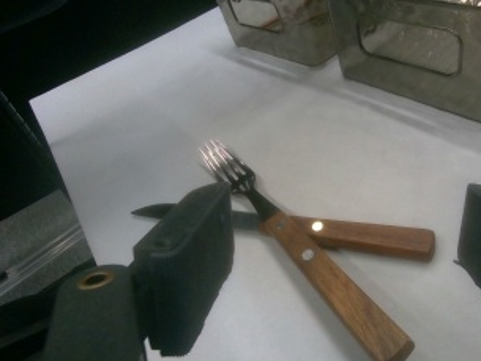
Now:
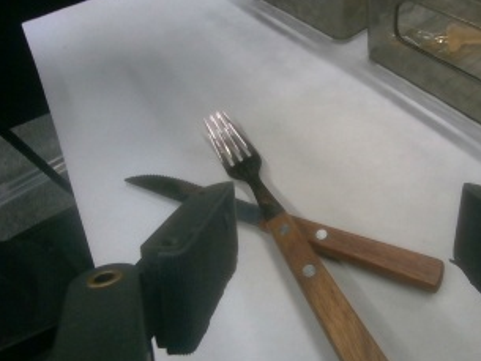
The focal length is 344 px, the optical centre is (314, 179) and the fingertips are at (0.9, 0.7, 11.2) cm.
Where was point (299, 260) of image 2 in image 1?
[298, 247]
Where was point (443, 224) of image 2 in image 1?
[430, 202]
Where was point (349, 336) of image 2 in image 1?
[351, 303]
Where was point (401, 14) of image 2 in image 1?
[364, 34]
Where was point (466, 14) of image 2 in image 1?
[415, 18]
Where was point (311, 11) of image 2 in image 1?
[286, 47]
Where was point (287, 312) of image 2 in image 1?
[294, 303]
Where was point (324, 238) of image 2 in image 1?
[320, 229]
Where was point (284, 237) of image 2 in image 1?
[282, 231]
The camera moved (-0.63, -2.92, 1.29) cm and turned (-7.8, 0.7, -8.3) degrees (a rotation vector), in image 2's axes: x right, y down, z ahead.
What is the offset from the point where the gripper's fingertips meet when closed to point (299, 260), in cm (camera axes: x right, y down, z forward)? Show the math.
Same point in image 1: (298, 247)
Lens distortion: small
Without the rotation = (298, 247) rotated by (7.8, -0.7, 8.3) degrees = (288, 196)
Parallax in y = 196 - 260 = -64 px
Pixels from centre = 196 - 179 = 17 px
Depth = (focal length × move down - pixels from centre × move ahead) / parallax = (344 × (-2.92) - 17 × 1.29) / (-64) = (-1004.48 - 21.93) / (-64) = -1026.41 / (-64) = 16.0 cm
Right of the camera = (x - centre x) × depth / focal length = (299 - 314) × 16.0 / 344 = -0.7 cm
Down from the camera = (y - centre y) × depth / focal length = (260 - 179) × 16.0 / 344 = 3.8 cm
Offset = (right, down, depth) - fingertips = (-0.7, 3.8, 16.0) - (0.9, 0.7, 11.2) = (-1.6, 3.1, 4.8) cm
Between the fingers? no
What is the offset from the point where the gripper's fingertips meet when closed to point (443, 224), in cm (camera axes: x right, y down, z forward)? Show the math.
Same point in image 1: (430, 202)
Lens distortion: small
Without the rotation = (430, 202) rotated by (7.8, -0.7, 8.3) degrees = (424, 171)
Parallax in y = 171 - 224 = -53 px
Pixels from centre = 171 - 179 = -8 px
Depth = (focal length × move down - pixels from centre × move ahead) / parallax = (344 × (-2.92) - (-8) × 1.29) / (-53) = (-1004.48 - (-10.32)) / (-53) = -994.16 / (-53) = 18.8 cm
Right of the camera = (x - centre x) × depth / focal length = (443 - 314) × 18.8 / 344 = 7.1 cm
Down from the camera = (y - centre y) × depth / focal length = (224 - 179) × 18.8 / 344 = 2.5 cm
Offset = (right, down, depth) - fingertips = (7.1, 2.5, 18.8) - (0.9, 0.7, 11.2) = (6.2, 1.8, 7.6) cm
Between the fingers? no
